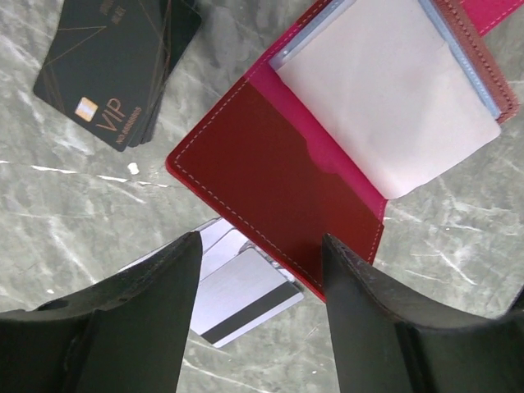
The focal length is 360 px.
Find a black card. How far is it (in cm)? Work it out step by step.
Location: (100, 78)
Edges: (52, 44), (160, 83)
Span in the image = sqrt((160 - 52)**2 + (83 - 44)**2) = 115 px
Real span ~ 5.4 cm
Distance from the camera = focal length * real span / span in the image = 360 * 5.4 / 115 = 16.9 cm
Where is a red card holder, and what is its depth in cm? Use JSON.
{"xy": [259, 162], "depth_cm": 14.1}
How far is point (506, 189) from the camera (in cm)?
20.0
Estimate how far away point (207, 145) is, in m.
0.13
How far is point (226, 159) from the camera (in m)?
0.13
